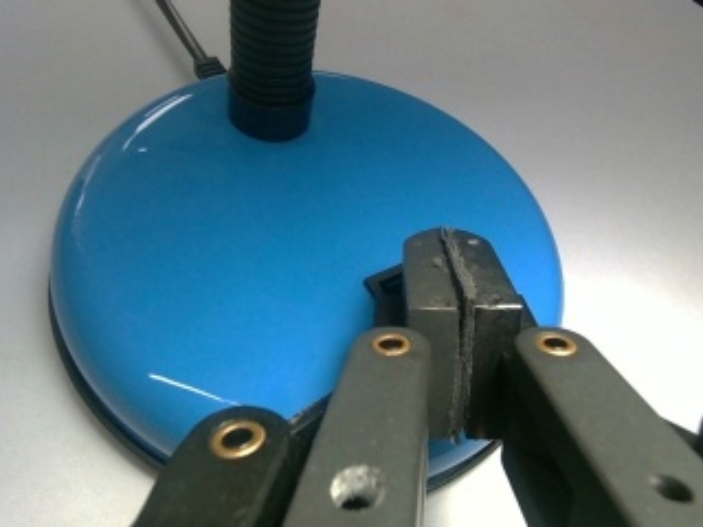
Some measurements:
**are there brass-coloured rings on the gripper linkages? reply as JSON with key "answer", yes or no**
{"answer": "yes"}

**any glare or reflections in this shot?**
Yes, there are bright highlights on the glossy blue surface and a washed-out patch of table on the right.

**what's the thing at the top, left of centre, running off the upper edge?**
It's a black ribbed flexible neck rising from the round blue base.

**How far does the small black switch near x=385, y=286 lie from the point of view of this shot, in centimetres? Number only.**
11.5

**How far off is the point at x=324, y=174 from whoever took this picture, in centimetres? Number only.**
13.6

